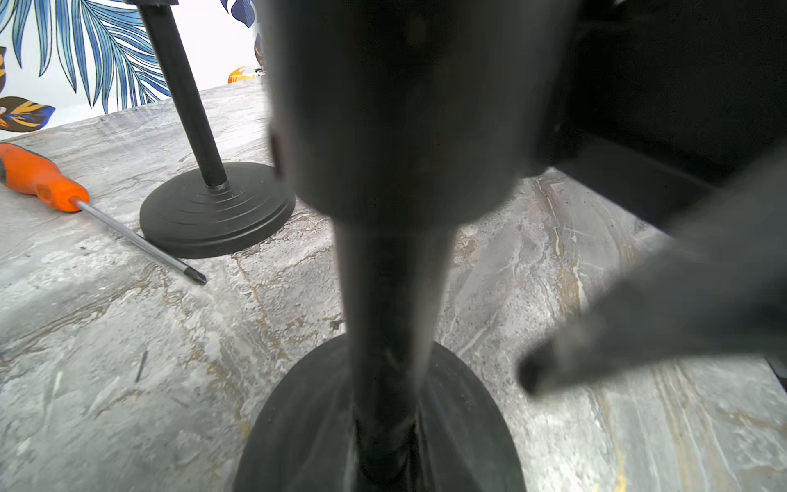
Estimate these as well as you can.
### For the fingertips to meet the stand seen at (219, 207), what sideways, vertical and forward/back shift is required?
Left by 5.0 inches, up by 0.4 inches, forward by 5.2 inches

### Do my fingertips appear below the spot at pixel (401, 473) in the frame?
No

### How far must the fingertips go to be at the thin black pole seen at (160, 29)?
8.3 inches

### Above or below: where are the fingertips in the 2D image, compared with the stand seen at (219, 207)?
Below

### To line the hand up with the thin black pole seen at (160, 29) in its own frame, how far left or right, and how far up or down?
Left by 5.1 inches, up by 4.5 inches

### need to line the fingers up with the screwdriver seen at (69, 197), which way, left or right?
Left

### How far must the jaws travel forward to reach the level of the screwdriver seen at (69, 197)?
5.6 inches

